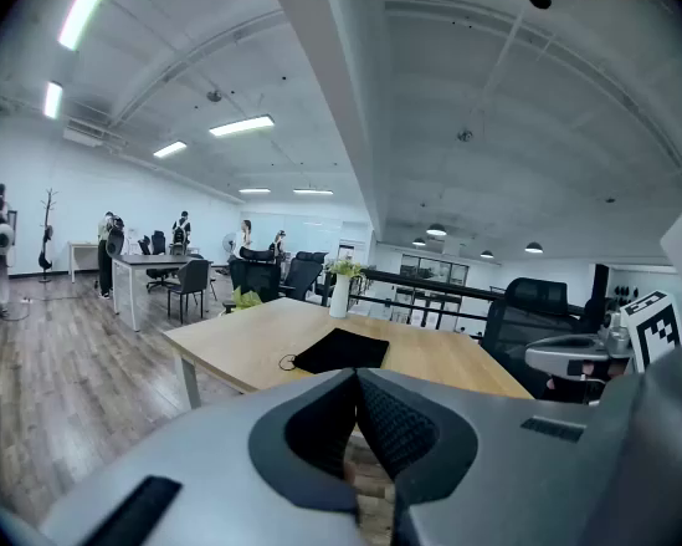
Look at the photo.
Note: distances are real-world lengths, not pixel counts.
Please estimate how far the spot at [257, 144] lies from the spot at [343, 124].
3.545 m
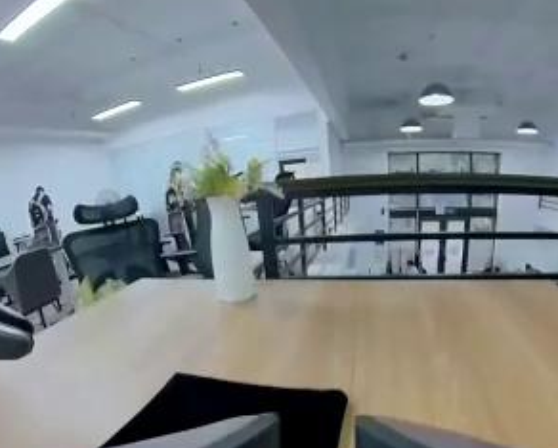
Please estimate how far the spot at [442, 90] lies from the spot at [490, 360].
4.257 m
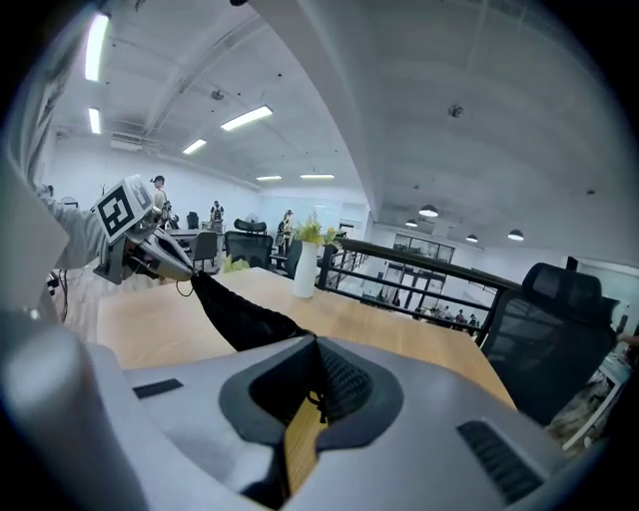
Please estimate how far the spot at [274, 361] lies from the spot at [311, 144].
4.684 m
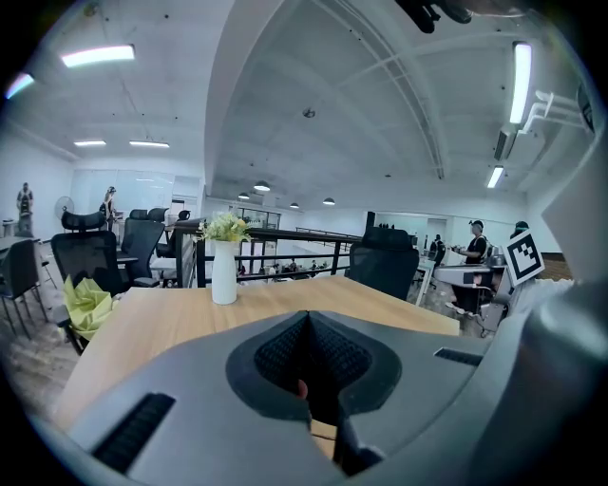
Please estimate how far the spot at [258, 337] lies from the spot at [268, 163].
5.146 m
